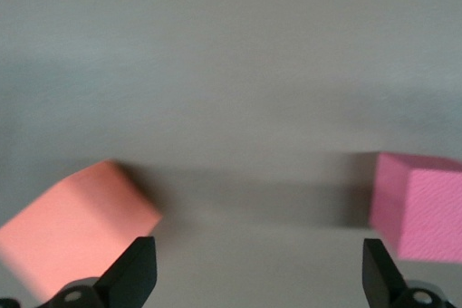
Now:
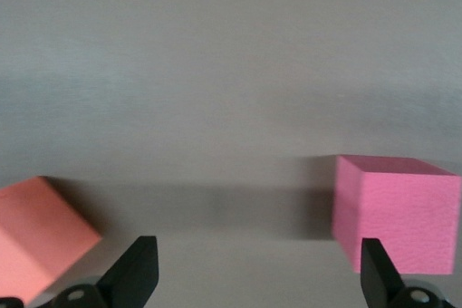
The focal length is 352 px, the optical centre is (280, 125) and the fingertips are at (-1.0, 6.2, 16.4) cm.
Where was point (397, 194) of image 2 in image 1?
[437, 190]
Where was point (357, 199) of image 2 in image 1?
[399, 193]
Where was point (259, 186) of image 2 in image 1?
[305, 177]
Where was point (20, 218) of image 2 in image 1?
[101, 196]
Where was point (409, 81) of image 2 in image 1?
[447, 87]
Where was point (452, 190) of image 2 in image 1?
out of view
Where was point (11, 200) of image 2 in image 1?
[91, 180]
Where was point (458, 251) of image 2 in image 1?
out of view
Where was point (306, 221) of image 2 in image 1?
[348, 211]
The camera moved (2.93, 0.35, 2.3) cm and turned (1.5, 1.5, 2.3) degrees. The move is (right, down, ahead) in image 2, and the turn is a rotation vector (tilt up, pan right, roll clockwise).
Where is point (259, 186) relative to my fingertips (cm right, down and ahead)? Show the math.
Match in image 1: (305, 177)
Lens distortion: small
With the camera's turn undone = (305, 177) rotated by (-1.5, -1.5, -2.3) degrees = (298, 185)
Parallax in x = 298 - 259 = 39 px
Pixels from centre = 298 - 280 = 18 px
Depth = (focal length * move right - pixels from centre * move ahead) / parallax = (352 * 2.93 - 18 * 2.3) / 39 = (1031.36 - 41.4) / 39 = 989.96 / 39 = 25.4 cm
Right of the camera = (x - centre x) * depth / focal length = (259 - 280) * 25.4 / 352 = -1.5 cm
Down from the camera = (y - centre y) * depth / focal length = (186 - 125) * 25.4 / 352 = 4.4 cm
Offset = (right, down, depth) - fingertips = (-1.5, 4.4, 25.4) - (-1.0, 6.2, 16.4) = (-0.5, -1.8, 9.0) cm
Between the fingers? no
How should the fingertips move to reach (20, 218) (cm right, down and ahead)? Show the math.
Match in image 1: (101, 196)
Lens distortion: small
With the camera's turn undone = (101, 196) rotated by (-1.5, -1.5, -2.3) degrees = (91, 214)
Parallax in x = 91 - 20 = 71 px
Pixels from centre = 91 - 280 = -189 px
Depth = (focal length * move right - pixels from centre * move ahead) / parallax = (352 * 2.93 - (-189) * 2.3) / 71 = (1031.36 - (-434.7)) / 71 = 1466.06 / 71 = 20.6 cm
Right of the camera ≈ -15.4 cm
Down from the camera ≈ 5.5 cm
Offset = (right, down, depth) - fingertips = (-15.4, 5.5, 20.6) - (-1.0, 6.2, 16.4) = (-14.4, -0.7, 4.2) cm
Between the fingers? no
